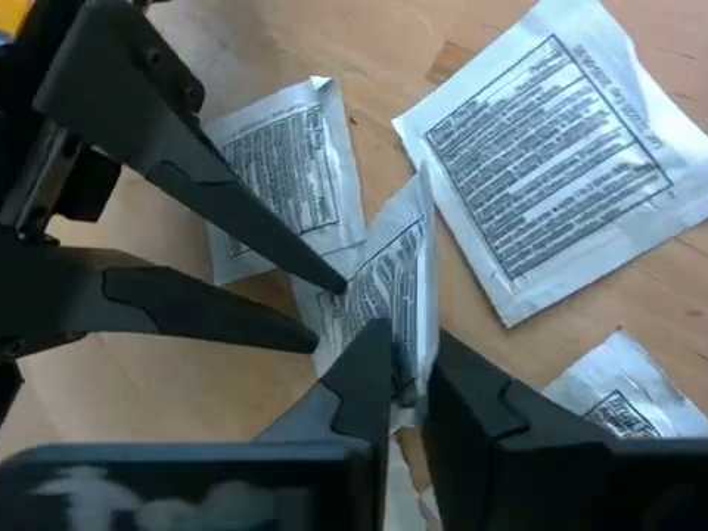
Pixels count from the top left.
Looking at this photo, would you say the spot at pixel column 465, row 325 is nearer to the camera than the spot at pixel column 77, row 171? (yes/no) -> Yes.
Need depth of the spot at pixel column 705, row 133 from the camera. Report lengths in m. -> 0.084 m.
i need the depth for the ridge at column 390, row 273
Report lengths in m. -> 0.109 m.
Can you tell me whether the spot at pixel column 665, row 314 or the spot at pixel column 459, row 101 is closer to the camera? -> The spot at pixel column 665, row 314.
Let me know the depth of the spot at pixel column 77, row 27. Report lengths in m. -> 0.095 m.
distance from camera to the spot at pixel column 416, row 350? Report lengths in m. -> 0.094 m.
